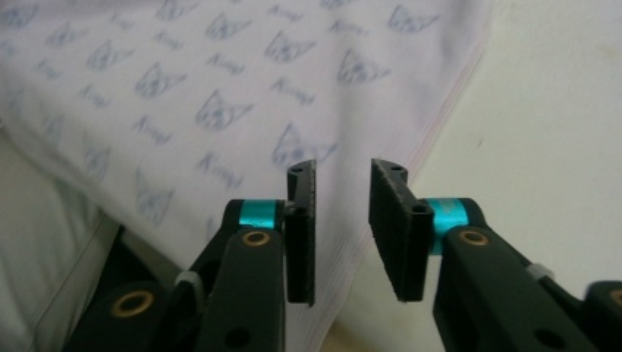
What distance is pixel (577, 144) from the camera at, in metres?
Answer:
It's about 0.143 metres away.
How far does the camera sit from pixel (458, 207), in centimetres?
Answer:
7.9 centimetres, roughly.
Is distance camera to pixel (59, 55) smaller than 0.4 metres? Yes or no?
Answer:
yes
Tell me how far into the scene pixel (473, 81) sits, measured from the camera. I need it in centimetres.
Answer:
Somewhere near 16.9 centimetres.
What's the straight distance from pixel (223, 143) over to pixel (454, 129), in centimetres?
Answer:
Somewhere around 11.2 centimetres.
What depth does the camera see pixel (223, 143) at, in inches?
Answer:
6.2 inches, roughly.
